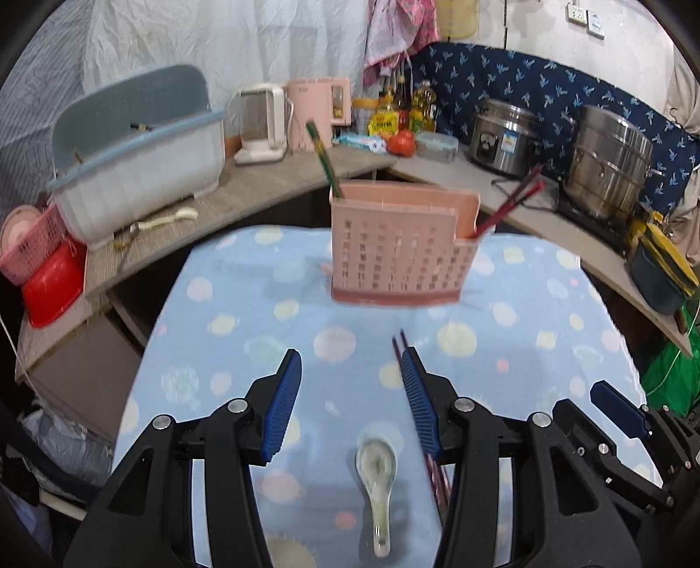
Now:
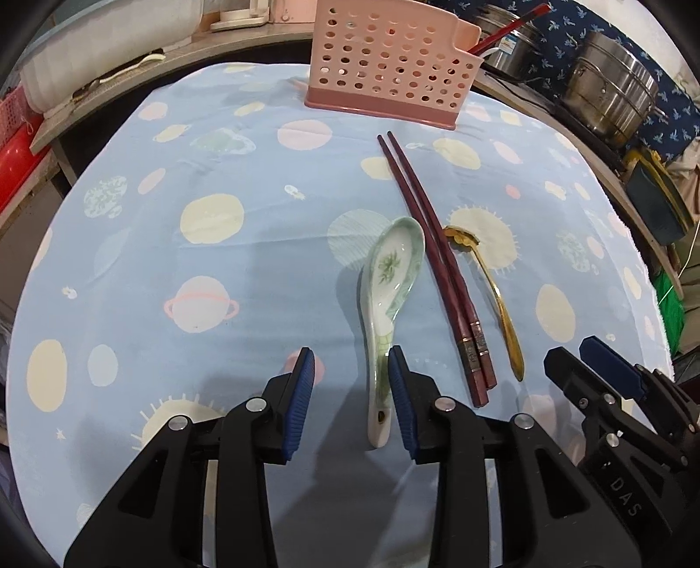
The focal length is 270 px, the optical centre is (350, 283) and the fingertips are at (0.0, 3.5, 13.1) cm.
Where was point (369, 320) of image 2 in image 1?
[369, 492]
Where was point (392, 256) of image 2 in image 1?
[378, 459]
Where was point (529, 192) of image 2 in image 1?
[518, 360]
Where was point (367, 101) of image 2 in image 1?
[383, 296]
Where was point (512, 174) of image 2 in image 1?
[506, 342]
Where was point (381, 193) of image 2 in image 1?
[393, 400]
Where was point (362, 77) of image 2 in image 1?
[377, 279]
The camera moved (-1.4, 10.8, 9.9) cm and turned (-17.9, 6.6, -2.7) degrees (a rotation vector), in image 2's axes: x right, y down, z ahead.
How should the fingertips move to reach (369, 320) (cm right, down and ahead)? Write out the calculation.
Same point in image 1: (369, 492)
Lens distortion: too large to triangulate
Depth by eye ≈ 13.3 cm
Right of the camera = (x − centre x) × depth / focal length = (369 − 350) × 13.3 / 270 = 0.9 cm
Down from the camera = (y − centre y) × depth / focal length = (320 − 283) × 13.3 / 270 = 1.8 cm
Offset = (right, down, depth) − fingertips = (0.9, 1.8, 13.3) − (0.0, 3.5, 13.1) = (0.9, -1.7, 0.2) cm
Would closing now pinch that exact spot? maybe
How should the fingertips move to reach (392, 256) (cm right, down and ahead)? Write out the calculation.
Same point in image 1: (378, 459)
Lens distortion: too large to triangulate
Depth by eye ≈ 14.3 cm
Right of the camera = (x − centre x) × depth / focal length = (392 − 350) × 14.3 / 270 = 2.2 cm
Down from the camera = (y − centre y) × depth / focal length = (256 − 283) × 14.3 / 270 = -1.4 cm
Offset = (right, down, depth) − fingertips = (2.2, -1.4, 14.3) − (0.0, 3.5, 13.1) = (2.2, -4.9, 1.2) cm
Would closing now pinch that exact spot? no
